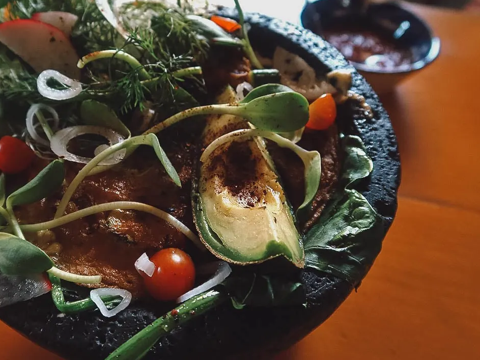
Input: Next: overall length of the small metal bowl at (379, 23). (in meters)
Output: It measures roughly 0.094 m.
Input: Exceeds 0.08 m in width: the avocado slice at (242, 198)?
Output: No.
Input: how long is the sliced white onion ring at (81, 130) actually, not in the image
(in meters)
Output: It measures roughly 0.035 m.
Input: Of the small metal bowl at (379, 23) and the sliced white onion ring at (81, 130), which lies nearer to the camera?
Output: The sliced white onion ring, I think.
